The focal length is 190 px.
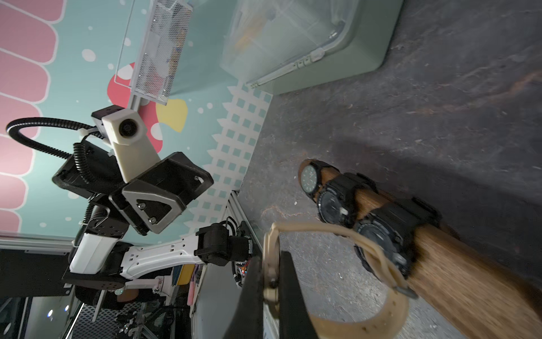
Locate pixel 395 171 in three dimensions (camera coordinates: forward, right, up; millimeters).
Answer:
(267, 182, -10)

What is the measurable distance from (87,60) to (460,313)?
86.1cm

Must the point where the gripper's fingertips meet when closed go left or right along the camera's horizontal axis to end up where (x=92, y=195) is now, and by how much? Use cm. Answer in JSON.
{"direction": "left", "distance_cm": 27.4}

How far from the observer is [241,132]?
2.567 feet

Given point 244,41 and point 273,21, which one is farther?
point 244,41

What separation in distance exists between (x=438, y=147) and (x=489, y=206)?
7.4cm

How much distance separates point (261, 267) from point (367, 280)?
249 mm

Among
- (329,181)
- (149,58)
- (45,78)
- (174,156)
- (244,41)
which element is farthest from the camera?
(45,78)

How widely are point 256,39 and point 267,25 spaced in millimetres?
49

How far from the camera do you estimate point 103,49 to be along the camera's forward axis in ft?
1.820

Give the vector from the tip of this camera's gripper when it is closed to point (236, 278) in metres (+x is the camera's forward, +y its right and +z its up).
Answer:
(0.477, -0.091, -0.270)

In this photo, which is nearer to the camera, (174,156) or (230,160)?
(174,156)

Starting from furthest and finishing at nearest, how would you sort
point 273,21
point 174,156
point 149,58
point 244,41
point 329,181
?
point 149,58 → point 244,41 → point 273,21 → point 174,156 → point 329,181

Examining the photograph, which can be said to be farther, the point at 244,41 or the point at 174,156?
the point at 244,41

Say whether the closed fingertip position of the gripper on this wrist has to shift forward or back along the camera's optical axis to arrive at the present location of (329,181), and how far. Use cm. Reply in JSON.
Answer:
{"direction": "forward", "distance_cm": 13.8}

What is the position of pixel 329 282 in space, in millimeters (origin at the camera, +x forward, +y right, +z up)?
(313, 104, -181)

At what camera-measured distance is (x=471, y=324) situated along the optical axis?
12.6 centimetres

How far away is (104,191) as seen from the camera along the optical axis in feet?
0.908

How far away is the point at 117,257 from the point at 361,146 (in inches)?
23.50

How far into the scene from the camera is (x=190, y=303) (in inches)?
34.64

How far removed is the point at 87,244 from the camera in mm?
373

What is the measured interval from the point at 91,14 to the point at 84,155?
1.744ft

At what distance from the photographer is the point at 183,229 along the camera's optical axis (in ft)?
2.609

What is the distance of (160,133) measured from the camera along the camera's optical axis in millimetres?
670

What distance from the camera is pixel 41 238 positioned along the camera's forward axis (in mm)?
613

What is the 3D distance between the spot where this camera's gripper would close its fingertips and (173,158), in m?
0.225

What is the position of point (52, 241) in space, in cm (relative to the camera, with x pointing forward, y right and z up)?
(62.0, -70.2, -23.8)
